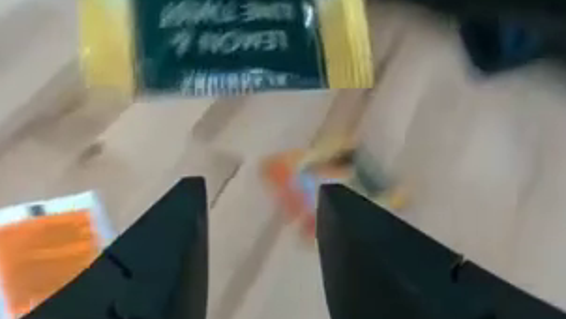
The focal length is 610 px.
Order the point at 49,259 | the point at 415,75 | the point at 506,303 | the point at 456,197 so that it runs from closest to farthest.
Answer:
1. the point at 506,303
2. the point at 49,259
3. the point at 456,197
4. the point at 415,75

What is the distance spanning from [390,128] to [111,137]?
0.206 m

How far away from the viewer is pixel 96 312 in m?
0.062

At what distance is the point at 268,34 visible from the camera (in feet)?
0.447

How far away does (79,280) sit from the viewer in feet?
0.222

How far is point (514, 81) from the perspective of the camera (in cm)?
54.9

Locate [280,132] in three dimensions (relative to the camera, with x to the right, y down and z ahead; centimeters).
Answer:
(-0.3, -2.0, 43.0)

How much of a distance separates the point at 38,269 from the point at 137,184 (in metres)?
0.086

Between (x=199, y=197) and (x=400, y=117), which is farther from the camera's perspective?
(x=400, y=117)

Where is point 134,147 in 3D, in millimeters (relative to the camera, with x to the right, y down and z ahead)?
(-97, -8, 388)

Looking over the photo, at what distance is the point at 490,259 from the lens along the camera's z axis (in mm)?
401

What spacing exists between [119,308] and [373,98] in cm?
43.6

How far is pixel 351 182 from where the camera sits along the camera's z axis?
413 mm

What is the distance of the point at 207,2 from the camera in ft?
0.438

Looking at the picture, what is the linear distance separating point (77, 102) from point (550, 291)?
0.323 metres

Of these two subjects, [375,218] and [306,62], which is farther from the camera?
[306,62]

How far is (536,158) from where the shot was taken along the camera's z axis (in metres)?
0.482

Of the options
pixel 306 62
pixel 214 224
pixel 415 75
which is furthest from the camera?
pixel 415 75

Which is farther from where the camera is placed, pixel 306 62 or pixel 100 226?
pixel 100 226

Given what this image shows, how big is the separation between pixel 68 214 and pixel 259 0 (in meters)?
0.230

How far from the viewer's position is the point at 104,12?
129 mm

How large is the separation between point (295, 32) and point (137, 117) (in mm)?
286

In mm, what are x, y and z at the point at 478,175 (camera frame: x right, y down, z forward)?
(138, 10, 453)
